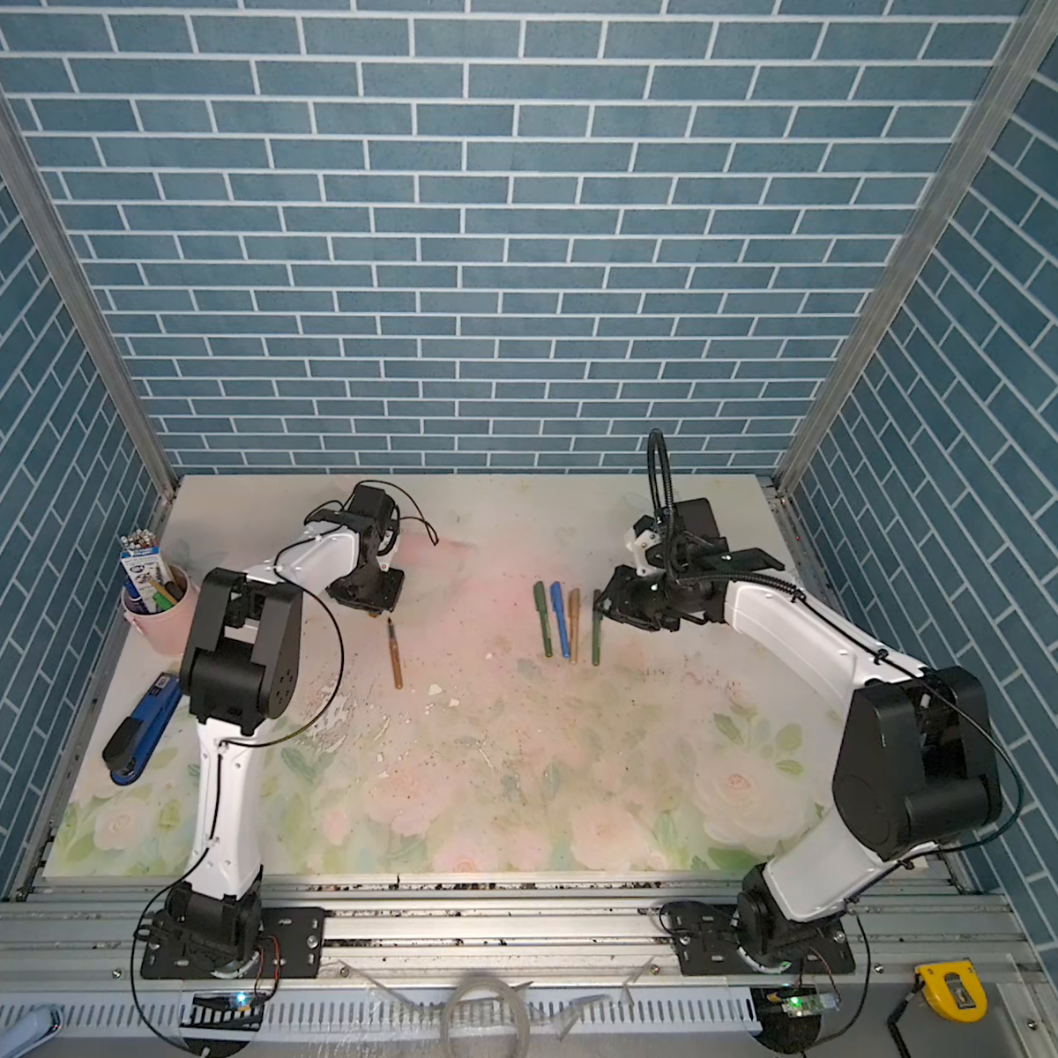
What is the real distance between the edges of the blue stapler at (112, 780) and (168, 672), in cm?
15.4
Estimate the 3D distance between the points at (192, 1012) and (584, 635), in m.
0.696
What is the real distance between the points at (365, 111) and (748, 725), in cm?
95.9
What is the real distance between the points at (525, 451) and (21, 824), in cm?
96.2
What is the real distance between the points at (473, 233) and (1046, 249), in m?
0.670
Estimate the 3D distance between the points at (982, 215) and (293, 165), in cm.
87.7
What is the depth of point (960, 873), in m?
0.853
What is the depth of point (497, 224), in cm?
90.3
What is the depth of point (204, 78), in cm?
76.6
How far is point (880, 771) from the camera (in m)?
0.464
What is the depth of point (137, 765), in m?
0.882
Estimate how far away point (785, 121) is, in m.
0.808
